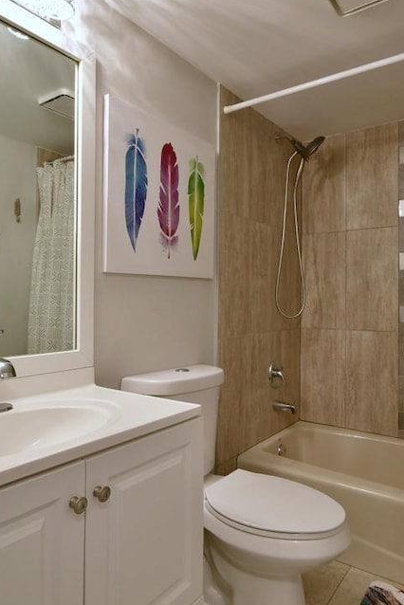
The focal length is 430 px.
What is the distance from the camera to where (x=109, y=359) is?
61.4 inches

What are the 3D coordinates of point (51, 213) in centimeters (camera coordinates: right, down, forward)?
(-47, -28, 137)

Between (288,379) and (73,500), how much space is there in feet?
6.50

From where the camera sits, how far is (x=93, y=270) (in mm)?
1478

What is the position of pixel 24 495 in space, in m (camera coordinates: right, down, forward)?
(-0.30, 0.33, 0.76)

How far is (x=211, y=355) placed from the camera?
2035 mm

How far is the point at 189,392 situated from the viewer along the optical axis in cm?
164

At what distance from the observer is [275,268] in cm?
251

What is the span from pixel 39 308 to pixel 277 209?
1613 millimetres

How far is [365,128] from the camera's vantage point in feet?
8.38

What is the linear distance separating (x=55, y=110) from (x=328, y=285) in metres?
1.92

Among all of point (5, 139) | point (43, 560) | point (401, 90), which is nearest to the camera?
point (43, 560)

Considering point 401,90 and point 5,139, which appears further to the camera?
point 401,90

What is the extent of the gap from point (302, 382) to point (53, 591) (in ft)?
7.24

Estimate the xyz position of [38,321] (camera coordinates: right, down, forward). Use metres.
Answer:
(-0.50, 0.06, 1.34)

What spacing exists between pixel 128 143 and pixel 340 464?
212 cm

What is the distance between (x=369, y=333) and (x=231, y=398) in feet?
3.34

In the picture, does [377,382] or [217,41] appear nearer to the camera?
[217,41]

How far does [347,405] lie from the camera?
8.67ft

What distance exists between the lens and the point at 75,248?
4.72 ft

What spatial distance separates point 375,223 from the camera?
8.31ft

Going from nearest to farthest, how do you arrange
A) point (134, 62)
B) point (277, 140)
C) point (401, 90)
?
1. point (134, 62)
2. point (401, 90)
3. point (277, 140)
